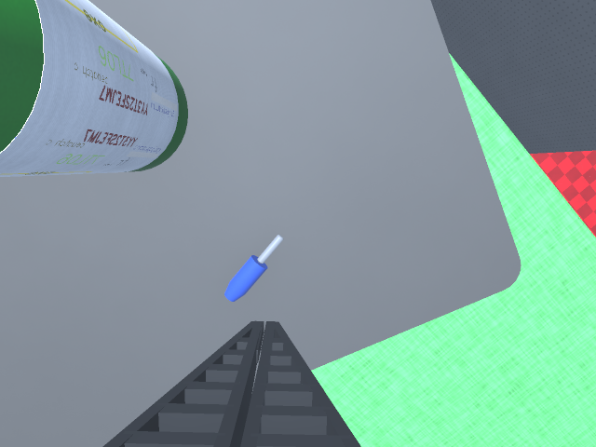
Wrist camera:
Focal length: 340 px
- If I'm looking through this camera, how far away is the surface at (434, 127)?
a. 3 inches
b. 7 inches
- b. 7 inches
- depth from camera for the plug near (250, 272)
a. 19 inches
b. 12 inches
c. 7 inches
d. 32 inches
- c. 7 inches
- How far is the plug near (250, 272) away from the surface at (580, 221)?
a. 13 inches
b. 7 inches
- b. 7 inches
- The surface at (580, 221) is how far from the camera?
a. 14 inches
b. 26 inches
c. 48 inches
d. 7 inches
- d. 7 inches
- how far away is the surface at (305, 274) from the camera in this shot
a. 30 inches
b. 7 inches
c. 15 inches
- b. 7 inches
